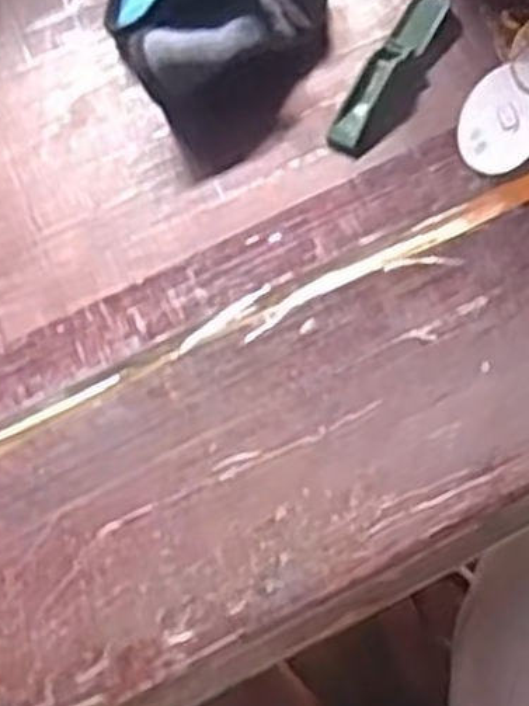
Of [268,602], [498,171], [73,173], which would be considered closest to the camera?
[268,602]

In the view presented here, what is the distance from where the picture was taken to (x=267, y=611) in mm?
429

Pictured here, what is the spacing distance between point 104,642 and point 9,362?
0.443 ft

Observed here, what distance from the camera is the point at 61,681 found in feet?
1.43

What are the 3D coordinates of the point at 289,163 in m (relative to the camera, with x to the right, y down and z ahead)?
(0.012, -0.091, 0.515)

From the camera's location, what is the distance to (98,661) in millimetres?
435

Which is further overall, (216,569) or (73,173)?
(73,173)

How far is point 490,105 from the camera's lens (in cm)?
48.4

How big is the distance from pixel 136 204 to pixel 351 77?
0.401 ft

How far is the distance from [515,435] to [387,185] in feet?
0.44

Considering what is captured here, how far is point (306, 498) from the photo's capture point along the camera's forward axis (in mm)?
444

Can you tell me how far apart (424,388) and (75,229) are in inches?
7.40

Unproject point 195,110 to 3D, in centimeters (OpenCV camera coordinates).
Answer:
(-3.4, -12.2, 53.9)

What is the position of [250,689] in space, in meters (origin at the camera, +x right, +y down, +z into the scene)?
(-0.008, 0.243, 0.812)

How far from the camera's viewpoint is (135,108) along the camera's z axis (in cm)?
55.1

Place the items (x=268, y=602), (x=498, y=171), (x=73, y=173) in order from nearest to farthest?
1. (x=268, y=602)
2. (x=498, y=171)
3. (x=73, y=173)

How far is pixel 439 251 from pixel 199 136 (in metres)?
0.14

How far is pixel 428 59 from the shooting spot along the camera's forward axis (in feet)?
1.70

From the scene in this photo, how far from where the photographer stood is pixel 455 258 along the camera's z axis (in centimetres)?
47.8

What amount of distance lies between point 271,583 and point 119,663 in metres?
0.06

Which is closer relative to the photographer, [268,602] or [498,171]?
[268,602]

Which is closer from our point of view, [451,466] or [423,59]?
[451,466]

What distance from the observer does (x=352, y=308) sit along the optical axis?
1.561 feet
